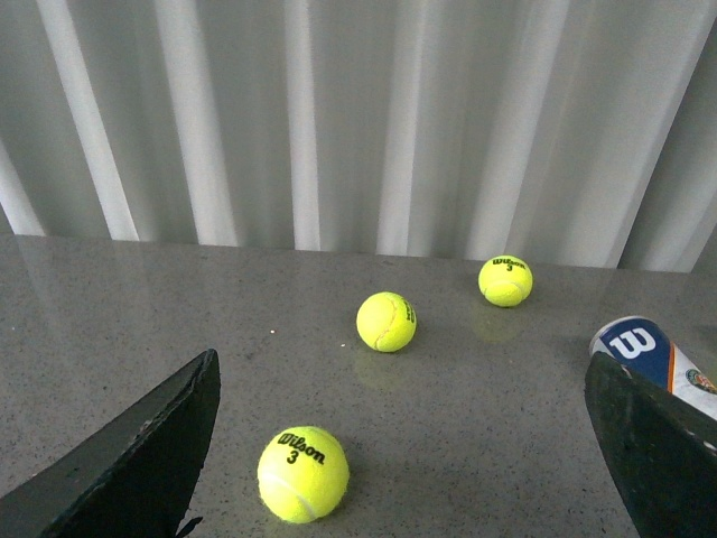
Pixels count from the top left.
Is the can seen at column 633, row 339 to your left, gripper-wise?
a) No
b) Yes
a) No
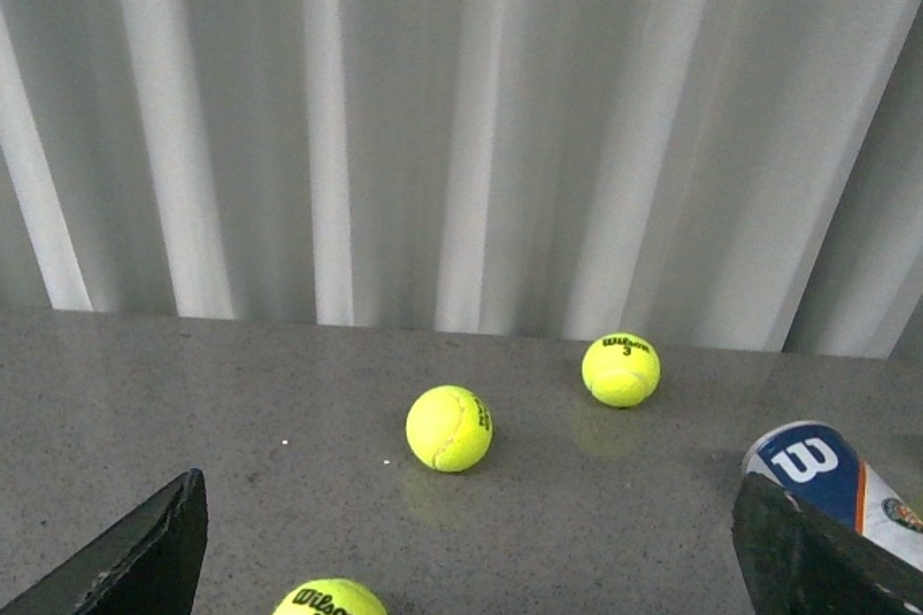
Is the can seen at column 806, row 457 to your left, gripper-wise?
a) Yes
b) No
b) No
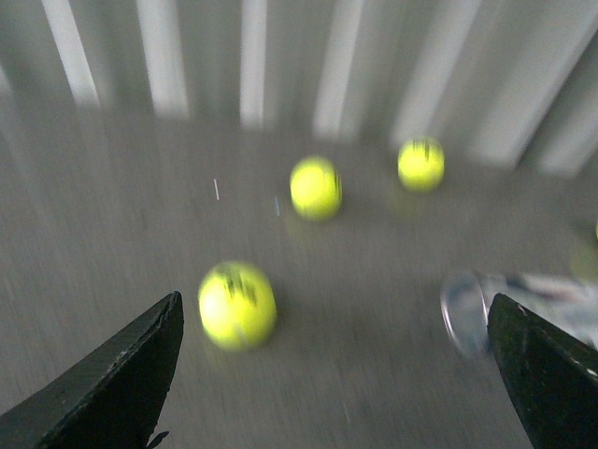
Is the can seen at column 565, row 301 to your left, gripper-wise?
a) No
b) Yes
a) No
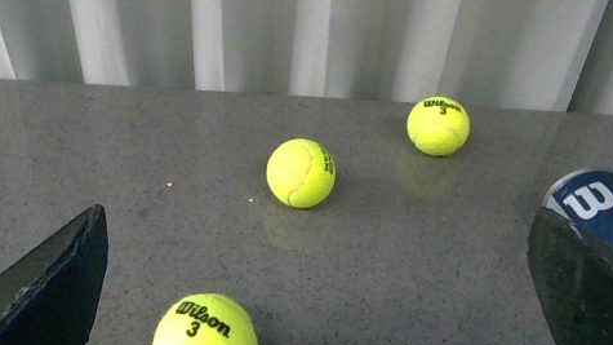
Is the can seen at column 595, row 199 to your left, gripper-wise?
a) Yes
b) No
b) No
